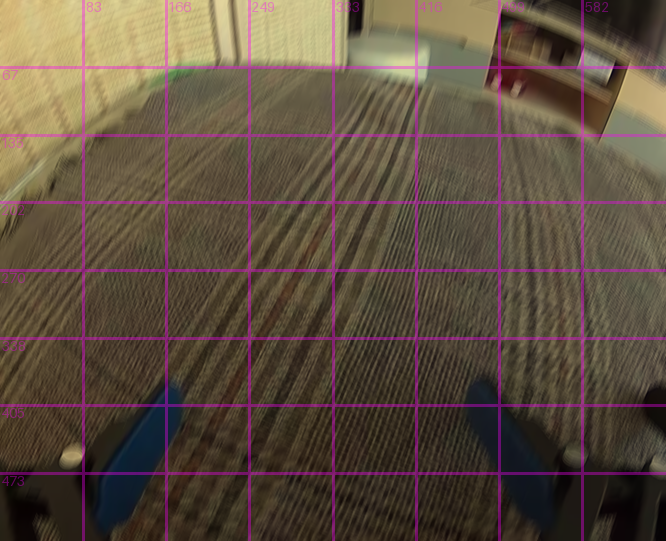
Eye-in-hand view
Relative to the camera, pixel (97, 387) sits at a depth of 11.0 centimetres.
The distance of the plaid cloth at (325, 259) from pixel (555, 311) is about 10.9 centimetres.
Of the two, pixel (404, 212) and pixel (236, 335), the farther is pixel (404, 212).
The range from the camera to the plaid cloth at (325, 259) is 15.3 centimetres.
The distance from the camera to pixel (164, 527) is 8.0 centimetres.
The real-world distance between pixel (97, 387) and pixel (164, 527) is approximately 6.2 centimetres.
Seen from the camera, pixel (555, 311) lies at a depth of 13.7 centimetres.
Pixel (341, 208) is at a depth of 17.5 centimetres.
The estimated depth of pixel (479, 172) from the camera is 20.3 centimetres.
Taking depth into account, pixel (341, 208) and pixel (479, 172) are 9.9 centimetres apart.
